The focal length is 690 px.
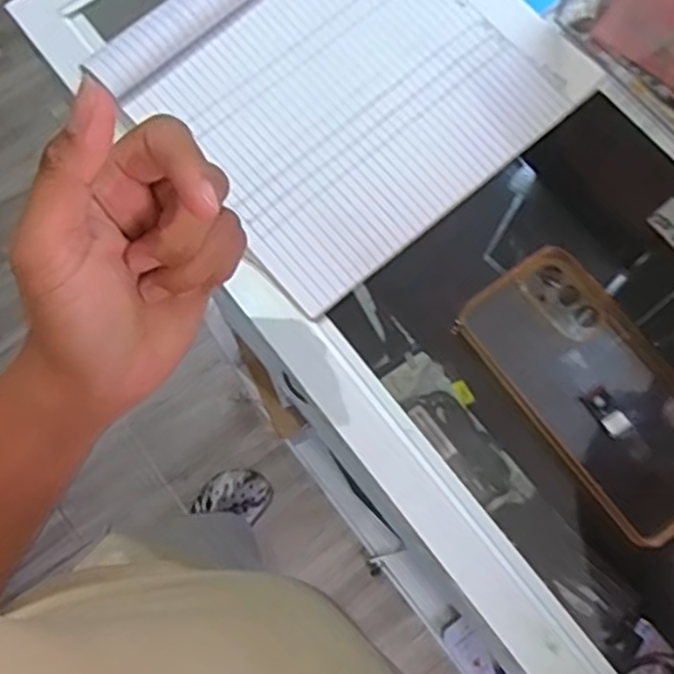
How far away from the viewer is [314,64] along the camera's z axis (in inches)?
17.88

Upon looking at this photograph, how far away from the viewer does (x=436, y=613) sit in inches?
41.09

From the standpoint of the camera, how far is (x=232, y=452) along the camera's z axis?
1425mm

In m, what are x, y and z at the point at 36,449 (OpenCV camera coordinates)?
(-0.138, 0.052, 0.321)

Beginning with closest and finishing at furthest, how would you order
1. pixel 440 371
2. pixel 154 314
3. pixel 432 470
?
pixel 154 314
pixel 432 470
pixel 440 371

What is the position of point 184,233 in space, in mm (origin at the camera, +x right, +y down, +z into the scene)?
(-63, -42, 293)

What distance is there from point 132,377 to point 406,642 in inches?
45.39

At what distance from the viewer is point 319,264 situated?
417 mm

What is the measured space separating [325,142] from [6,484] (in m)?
0.27

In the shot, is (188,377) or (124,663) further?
(188,377)

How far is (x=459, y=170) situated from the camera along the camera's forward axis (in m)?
0.43

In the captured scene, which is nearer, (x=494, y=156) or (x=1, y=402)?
(x=1, y=402)

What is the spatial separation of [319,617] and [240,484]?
955 millimetres

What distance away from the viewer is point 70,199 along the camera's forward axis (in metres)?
0.26

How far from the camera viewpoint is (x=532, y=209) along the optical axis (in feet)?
2.09

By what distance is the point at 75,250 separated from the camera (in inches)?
10.62

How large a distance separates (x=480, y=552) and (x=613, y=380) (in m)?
0.23

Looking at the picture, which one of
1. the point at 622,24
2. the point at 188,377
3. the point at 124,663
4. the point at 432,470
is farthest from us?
the point at 188,377

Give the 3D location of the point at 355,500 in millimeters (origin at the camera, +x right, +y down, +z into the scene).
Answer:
(31, 264, 1100)

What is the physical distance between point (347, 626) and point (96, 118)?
332 mm

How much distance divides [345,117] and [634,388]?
0.990ft

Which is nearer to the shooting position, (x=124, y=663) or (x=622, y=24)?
(x=124, y=663)

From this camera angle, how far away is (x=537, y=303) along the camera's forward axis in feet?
1.35
